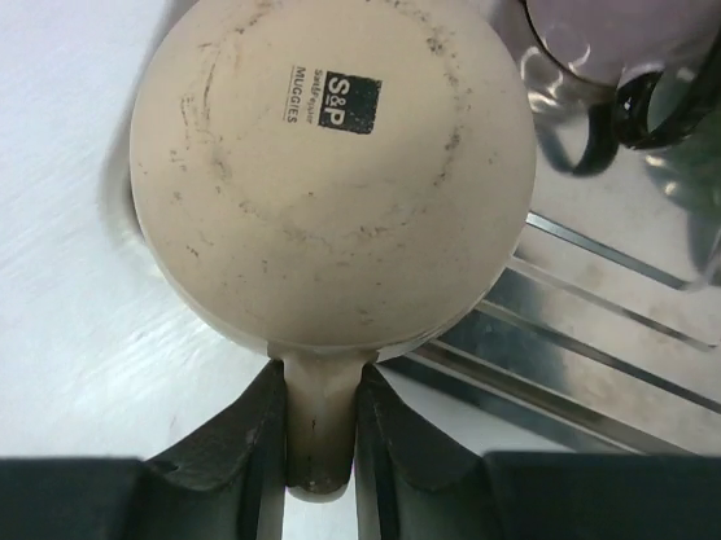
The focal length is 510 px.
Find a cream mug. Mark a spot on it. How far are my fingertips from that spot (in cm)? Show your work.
Where the fingertips would meet: at (321, 373), depth ≈ 14.9 cm
Cream mug: at (332, 168), depth ≈ 9.4 cm
Ahead = object depth - fingertip depth = 9.4 - 14.9 = -5.5 cm
Right of the fingertips ≈ 0.3 cm
Down from the fingertips ≈ -4.4 cm
Total distance = √(ahead² + right² + down²) = √((-5.5)² + 0.3² + (-4.4)²) = 7.0 cm
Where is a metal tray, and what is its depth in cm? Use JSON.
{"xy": [626, 343], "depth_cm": 23.2}
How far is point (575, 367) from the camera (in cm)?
23.1
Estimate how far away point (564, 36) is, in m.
0.221
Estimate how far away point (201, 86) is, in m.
0.095
